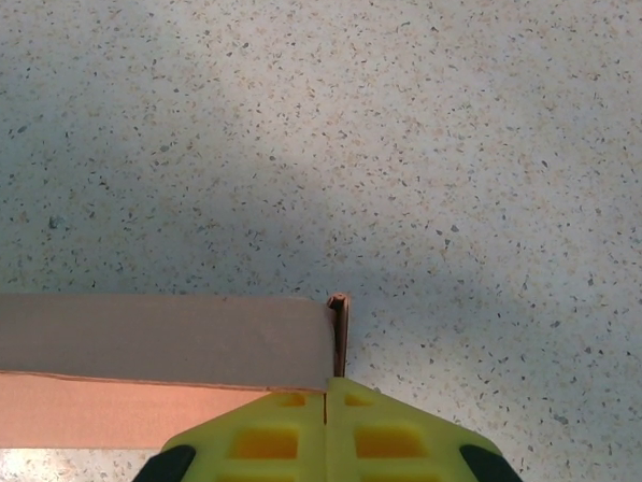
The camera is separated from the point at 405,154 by 24.5 cm.
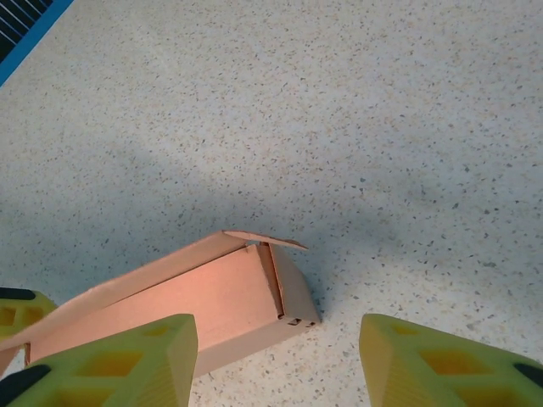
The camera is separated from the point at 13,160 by 44.1 cm.
